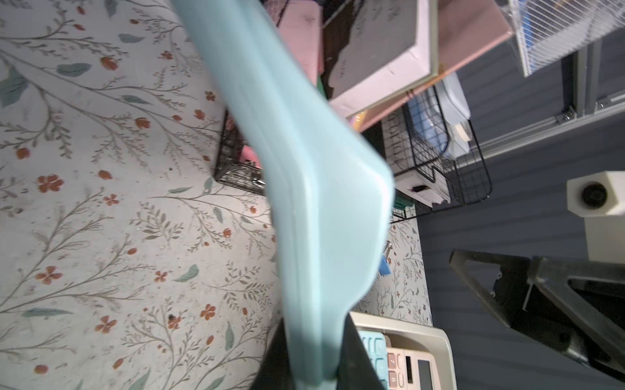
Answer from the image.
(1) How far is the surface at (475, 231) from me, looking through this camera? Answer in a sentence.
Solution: In camera coordinates, the surface at (475, 231) has a depth of 69.0 cm.
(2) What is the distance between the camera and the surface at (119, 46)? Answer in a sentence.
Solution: The surface at (119, 46) appears at a camera distance of 27.7 cm.
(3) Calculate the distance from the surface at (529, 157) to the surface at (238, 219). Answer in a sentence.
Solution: The actual distance between the surface at (529, 157) and the surface at (238, 219) is close to 82.7 cm.
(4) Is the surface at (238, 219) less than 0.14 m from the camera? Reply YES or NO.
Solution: NO
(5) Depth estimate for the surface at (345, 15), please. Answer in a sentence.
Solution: Measured from the camera, the surface at (345, 15) is 32.4 cm away.
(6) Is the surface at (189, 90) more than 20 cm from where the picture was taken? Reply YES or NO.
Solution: YES
